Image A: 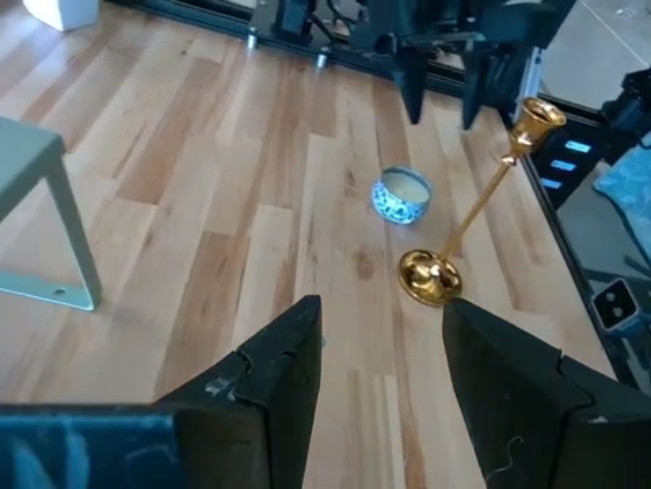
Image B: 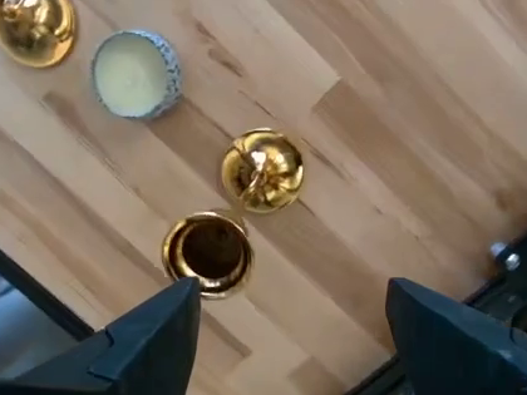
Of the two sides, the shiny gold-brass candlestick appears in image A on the right.
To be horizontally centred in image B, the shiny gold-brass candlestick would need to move right.
